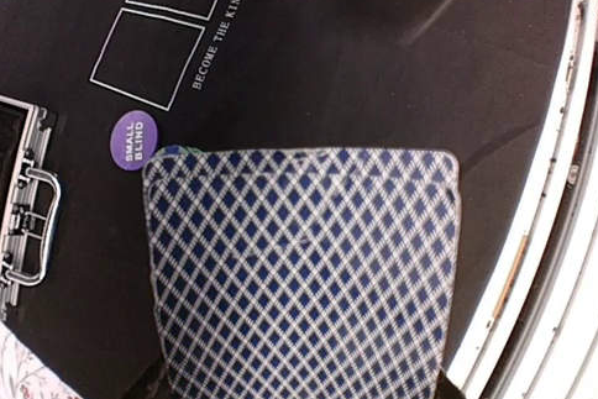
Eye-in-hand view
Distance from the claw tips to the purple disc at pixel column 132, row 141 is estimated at 25.7 centimeters.
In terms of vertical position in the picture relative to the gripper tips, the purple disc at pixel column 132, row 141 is further up.
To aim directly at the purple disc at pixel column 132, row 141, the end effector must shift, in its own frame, down.
